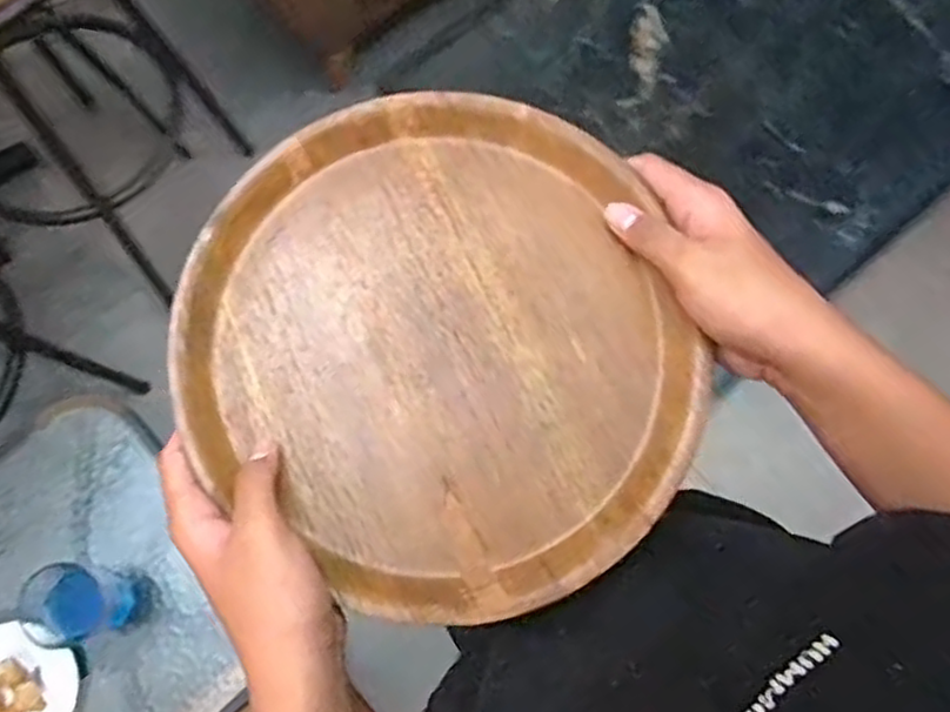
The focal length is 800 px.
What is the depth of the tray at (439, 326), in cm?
45.2
